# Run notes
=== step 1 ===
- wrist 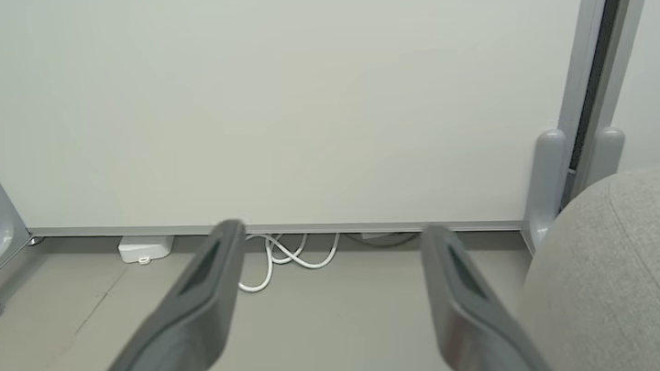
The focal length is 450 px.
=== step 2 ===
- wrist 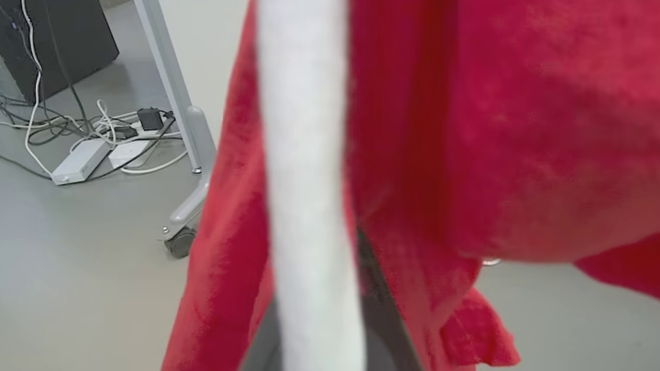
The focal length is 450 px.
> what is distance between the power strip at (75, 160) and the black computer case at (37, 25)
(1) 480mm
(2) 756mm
(2) 756mm
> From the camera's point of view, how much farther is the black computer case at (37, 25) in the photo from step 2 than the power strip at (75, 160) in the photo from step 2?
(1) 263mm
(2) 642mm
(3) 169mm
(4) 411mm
(4) 411mm
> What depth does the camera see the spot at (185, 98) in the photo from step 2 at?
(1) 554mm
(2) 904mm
(2) 904mm
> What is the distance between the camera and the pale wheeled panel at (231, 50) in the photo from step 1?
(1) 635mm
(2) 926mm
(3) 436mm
(1) 635mm
